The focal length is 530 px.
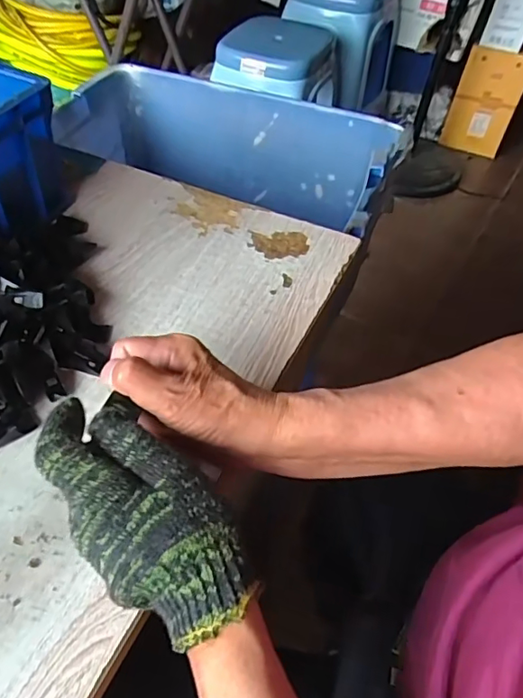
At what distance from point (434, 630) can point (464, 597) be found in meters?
0.03

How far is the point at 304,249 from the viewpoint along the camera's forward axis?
1.791 feet

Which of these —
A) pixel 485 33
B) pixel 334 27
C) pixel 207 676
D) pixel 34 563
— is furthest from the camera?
pixel 485 33

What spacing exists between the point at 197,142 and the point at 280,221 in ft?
1.57

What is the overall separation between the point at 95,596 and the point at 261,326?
259 mm

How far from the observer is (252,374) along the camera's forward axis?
1.431 feet

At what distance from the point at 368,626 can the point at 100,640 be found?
0.740ft

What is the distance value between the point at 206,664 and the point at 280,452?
127 mm

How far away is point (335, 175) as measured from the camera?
891mm

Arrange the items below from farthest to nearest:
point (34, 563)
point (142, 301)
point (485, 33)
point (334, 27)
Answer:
point (485, 33), point (334, 27), point (142, 301), point (34, 563)

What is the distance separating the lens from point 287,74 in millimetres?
1541

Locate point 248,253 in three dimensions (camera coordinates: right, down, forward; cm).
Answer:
(-1.7, -9.2, 53.5)

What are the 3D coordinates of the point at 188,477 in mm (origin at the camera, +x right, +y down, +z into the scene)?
(-41, 70, 279)

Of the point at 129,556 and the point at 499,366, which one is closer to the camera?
the point at 129,556

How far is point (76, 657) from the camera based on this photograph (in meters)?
0.29

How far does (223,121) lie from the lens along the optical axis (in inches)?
35.89

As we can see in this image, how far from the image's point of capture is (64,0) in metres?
1.64

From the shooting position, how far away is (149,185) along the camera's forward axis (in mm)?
595

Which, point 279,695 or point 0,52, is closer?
point 279,695

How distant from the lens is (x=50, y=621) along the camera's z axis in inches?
11.86

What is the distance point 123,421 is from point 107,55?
5.562 ft

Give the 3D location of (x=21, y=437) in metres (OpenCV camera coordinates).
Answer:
(-0.183, 0.068, 0.377)
